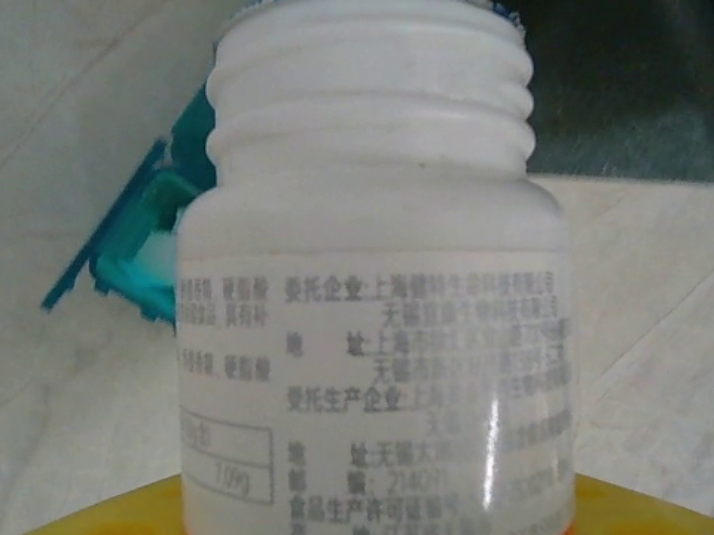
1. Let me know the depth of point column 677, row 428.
From the lens, point column 677, row 428 is about 212 mm away.
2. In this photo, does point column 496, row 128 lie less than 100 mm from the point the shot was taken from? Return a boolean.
True
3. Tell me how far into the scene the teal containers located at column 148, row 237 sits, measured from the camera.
The picture puts the teal containers located at column 148, row 237 at a depth of 116 mm.
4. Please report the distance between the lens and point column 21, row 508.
Along the camera's viewing axis, point column 21, row 508 is 135 mm out.
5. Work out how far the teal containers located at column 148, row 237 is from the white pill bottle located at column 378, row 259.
A string stretched from the teal containers located at column 148, row 237 to the white pill bottle located at column 378, row 259 would measure 78 mm.
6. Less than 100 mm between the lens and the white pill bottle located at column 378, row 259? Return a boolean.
True
